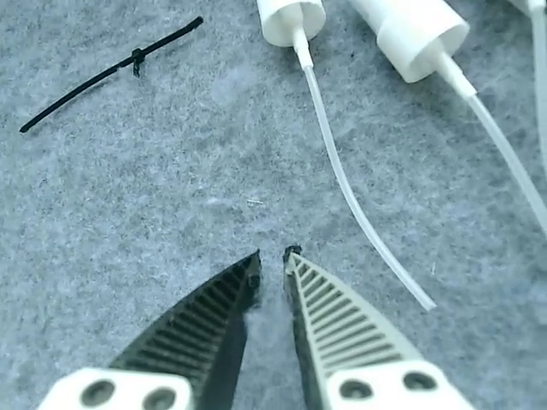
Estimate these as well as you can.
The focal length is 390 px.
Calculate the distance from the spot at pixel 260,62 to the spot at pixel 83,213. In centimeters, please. 10.5 cm.
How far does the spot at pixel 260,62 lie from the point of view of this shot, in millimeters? 153 mm.
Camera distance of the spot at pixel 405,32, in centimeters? 11.7 cm.
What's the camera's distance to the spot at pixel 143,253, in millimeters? 165 mm.
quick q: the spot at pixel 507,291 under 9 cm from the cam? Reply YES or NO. NO.
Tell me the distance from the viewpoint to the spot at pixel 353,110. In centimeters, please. 13.9 cm.
